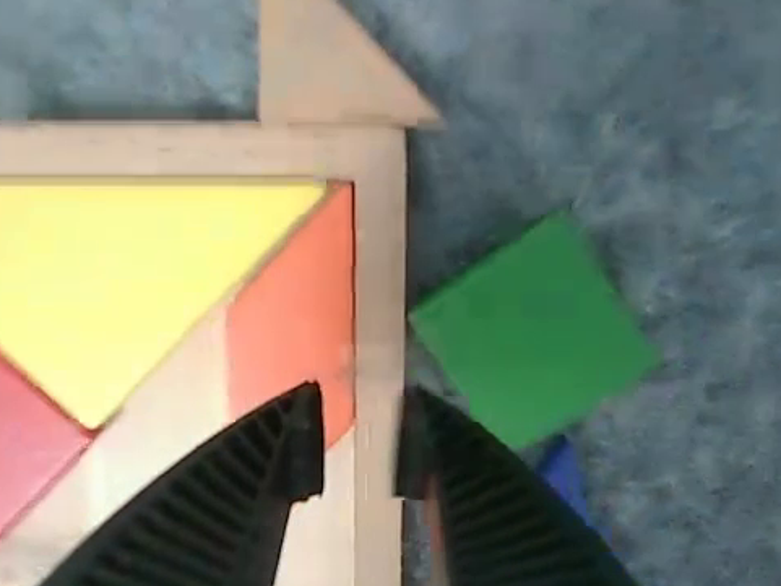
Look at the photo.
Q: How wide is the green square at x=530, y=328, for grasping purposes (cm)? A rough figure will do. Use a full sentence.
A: The physical width of the green square at x=530, y=328 comes out to 4 cm.
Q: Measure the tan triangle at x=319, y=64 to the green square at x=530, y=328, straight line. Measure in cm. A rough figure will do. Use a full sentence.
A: The direct distance between the tan triangle at x=319, y=64 and the green square at x=530, y=328 works out to 7 cm.
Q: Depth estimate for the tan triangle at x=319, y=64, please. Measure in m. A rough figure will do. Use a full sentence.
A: The z-distance from the camera to the tan triangle at x=319, y=64 is 0.14 m.
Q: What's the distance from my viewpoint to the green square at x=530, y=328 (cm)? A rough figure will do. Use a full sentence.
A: The green square at x=530, y=328 sits 14 cm from the camera.
